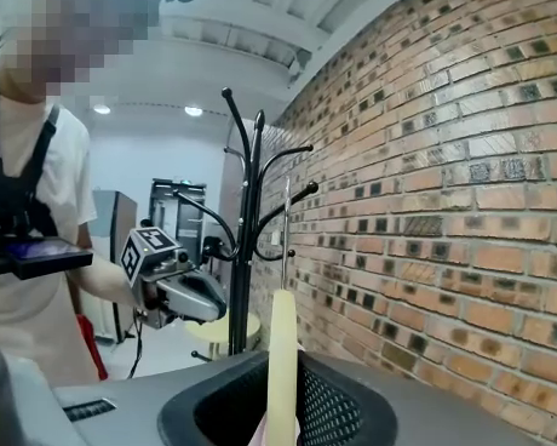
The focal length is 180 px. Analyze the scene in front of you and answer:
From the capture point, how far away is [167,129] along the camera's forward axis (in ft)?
16.50

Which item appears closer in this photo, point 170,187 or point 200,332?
point 200,332

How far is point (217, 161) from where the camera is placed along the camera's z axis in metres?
5.90

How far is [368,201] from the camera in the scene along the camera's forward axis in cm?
60.6

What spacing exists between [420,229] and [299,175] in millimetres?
783

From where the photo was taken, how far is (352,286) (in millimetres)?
606

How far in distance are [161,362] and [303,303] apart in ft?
6.41

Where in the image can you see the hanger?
[281, 383]

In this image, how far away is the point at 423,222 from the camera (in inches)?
16.38

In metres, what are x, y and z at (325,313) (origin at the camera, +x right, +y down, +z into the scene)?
(0.205, 0.389, 0.717)

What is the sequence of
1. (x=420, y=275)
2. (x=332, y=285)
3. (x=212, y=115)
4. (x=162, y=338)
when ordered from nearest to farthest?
(x=420, y=275), (x=332, y=285), (x=162, y=338), (x=212, y=115)

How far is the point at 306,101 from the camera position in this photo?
112.6cm

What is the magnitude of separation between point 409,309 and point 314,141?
921 mm

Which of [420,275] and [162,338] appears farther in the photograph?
[162,338]

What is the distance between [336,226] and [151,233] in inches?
25.77

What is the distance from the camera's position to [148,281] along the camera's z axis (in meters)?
0.22

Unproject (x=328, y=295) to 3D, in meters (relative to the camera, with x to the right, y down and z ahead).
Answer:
(0.216, 0.303, 0.719)

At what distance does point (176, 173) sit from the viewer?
533.2 centimetres
